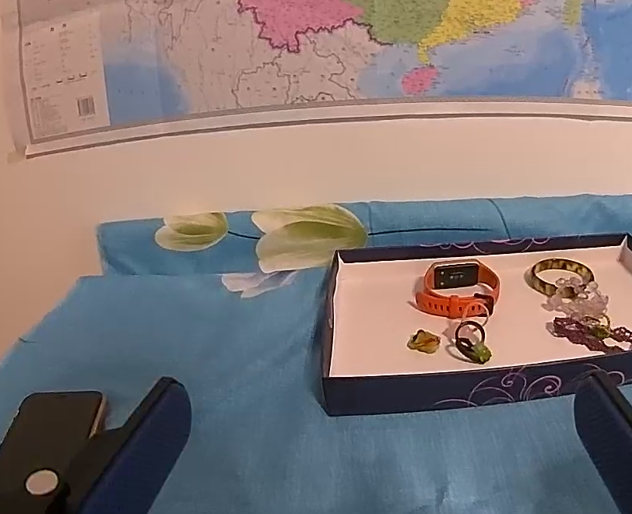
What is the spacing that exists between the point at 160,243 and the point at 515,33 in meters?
0.455

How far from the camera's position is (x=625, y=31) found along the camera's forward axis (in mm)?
401

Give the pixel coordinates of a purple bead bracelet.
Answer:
(594, 333)

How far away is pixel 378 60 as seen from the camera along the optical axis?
45.7 cm

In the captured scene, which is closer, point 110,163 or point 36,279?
point 110,163

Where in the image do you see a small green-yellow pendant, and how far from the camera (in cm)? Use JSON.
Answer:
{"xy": [423, 341], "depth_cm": 33.6}

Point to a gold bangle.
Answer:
[561, 273]

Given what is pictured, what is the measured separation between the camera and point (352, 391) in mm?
279

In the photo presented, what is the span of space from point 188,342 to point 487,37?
40.7 centimetres

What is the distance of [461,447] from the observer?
25.2cm

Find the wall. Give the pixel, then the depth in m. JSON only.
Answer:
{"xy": [377, 163], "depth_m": 0.501}

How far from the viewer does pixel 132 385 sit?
0.330 meters

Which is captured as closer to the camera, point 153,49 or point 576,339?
point 576,339

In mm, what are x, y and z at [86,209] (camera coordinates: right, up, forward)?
(-296, 58, 564)

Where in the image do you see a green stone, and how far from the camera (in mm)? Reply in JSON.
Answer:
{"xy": [472, 350], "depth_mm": 320}

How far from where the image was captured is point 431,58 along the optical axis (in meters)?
0.449

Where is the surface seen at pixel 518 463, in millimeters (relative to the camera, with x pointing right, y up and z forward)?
(109, -117, 232)

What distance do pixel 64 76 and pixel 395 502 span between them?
56.2cm

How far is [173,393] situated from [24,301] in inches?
26.62

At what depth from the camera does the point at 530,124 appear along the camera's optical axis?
0.463m

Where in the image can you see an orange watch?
[460,289]

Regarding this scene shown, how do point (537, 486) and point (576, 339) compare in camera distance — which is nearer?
point (537, 486)

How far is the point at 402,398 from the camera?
0.915ft
